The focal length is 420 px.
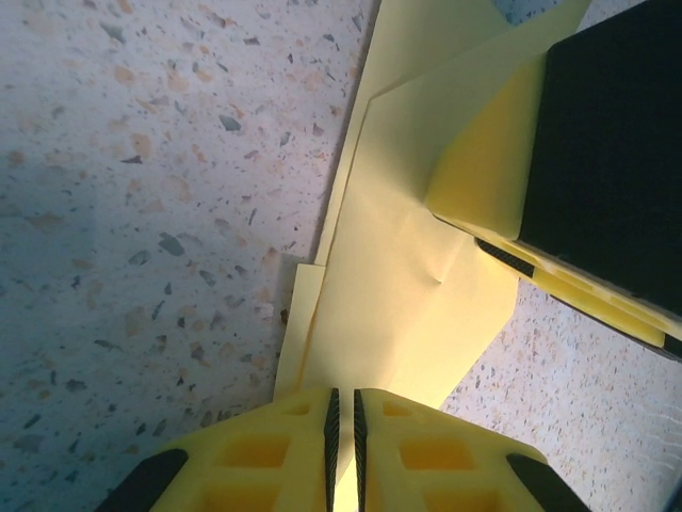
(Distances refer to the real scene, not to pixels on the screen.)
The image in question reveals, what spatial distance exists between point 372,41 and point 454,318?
0.082m

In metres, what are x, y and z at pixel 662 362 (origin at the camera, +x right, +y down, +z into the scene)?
(0.234, 0.078, 0.299)

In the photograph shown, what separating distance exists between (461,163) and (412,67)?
39 millimetres

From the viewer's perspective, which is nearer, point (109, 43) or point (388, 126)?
point (109, 43)

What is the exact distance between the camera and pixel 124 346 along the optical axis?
72 millimetres

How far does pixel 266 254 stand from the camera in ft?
0.292

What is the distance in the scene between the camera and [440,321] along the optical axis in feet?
0.409

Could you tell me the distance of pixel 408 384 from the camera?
12.0 centimetres

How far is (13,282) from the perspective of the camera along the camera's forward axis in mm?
62

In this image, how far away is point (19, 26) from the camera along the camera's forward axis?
0.199ft

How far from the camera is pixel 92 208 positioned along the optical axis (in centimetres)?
6.8

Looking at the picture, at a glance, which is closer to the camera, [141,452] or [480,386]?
[141,452]

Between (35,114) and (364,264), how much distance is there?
7.2 centimetres

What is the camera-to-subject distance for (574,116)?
2.73 inches

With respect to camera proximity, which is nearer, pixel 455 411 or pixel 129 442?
pixel 129 442

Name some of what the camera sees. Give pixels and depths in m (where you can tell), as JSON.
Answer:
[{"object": "paper", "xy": [342, 416]}, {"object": "sheet", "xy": [404, 277], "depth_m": 0.113}, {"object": "speckled bench", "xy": [160, 213], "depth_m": 0.075}]

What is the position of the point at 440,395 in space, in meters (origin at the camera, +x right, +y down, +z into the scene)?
(0.032, 0.044, 0.131)

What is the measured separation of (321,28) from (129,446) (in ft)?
0.310
